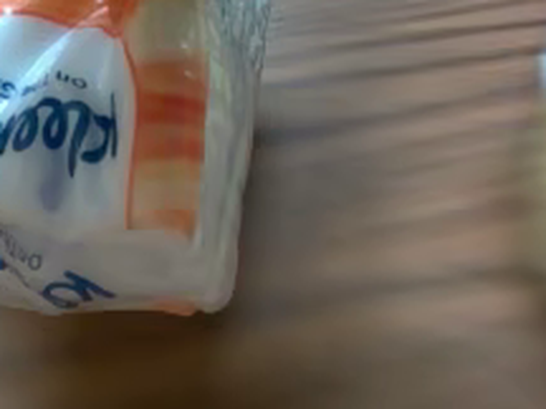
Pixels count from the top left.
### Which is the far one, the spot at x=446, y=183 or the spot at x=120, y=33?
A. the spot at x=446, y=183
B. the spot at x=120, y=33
A. the spot at x=446, y=183

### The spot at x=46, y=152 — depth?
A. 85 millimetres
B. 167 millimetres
A. 85 millimetres

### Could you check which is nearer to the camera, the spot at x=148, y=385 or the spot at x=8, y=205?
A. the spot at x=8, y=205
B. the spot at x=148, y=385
A. the spot at x=8, y=205

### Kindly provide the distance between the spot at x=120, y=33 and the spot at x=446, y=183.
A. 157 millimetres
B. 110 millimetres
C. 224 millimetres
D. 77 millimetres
D. 77 millimetres

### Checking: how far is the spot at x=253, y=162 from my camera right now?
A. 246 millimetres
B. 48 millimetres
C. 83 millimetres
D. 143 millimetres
D. 143 millimetres

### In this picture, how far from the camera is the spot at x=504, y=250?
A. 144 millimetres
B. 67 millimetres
A. 144 millimetres

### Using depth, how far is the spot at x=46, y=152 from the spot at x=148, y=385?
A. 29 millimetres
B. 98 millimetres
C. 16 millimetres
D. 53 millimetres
D. 53 millimetres

